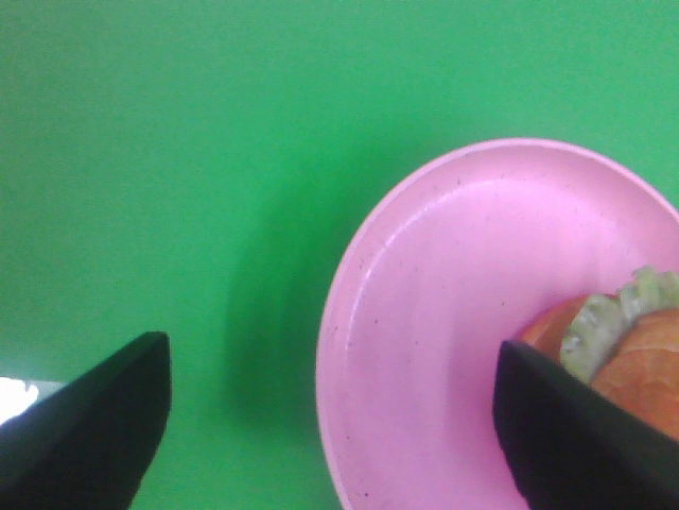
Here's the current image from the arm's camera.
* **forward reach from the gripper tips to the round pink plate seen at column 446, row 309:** 120 mm
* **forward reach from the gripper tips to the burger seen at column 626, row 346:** 78 mm
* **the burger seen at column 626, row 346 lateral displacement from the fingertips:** right by 105 mm
